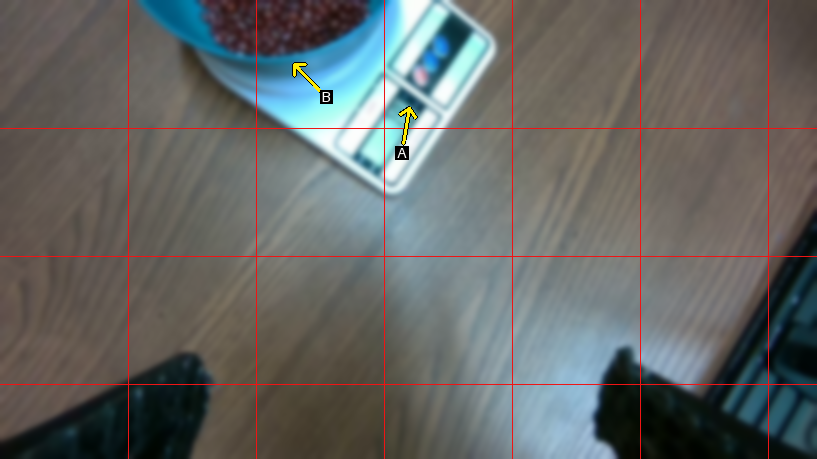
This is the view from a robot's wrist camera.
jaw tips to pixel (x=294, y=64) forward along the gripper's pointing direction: 18.8 cm
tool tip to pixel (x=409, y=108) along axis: 25.4 cm
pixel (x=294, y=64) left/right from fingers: left 6.7 cm
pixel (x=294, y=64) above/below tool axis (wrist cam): up 5.3 cm
